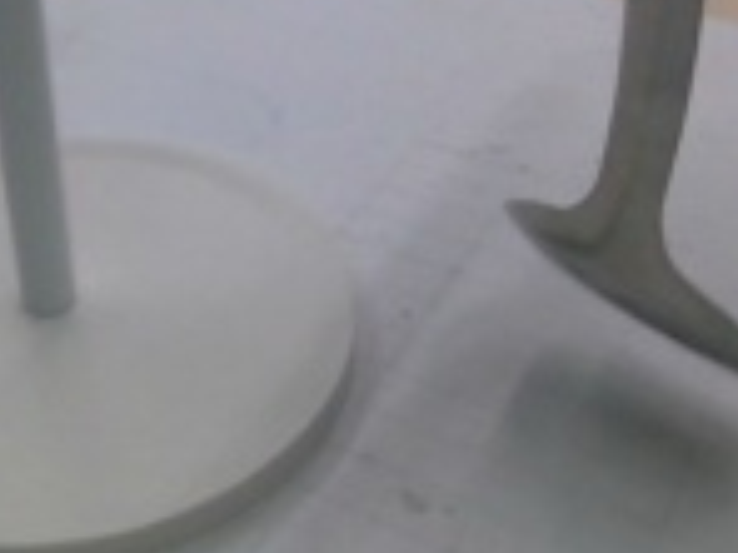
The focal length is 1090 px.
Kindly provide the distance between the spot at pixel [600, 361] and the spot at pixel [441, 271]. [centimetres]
6.7 centimetres
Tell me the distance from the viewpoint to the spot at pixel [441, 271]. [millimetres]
416 millimetres
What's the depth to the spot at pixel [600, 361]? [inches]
15.2 inches
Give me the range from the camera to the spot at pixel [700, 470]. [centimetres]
35.1 centimetres
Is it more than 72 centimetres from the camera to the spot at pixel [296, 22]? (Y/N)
N
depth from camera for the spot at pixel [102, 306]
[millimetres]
367 millimetres
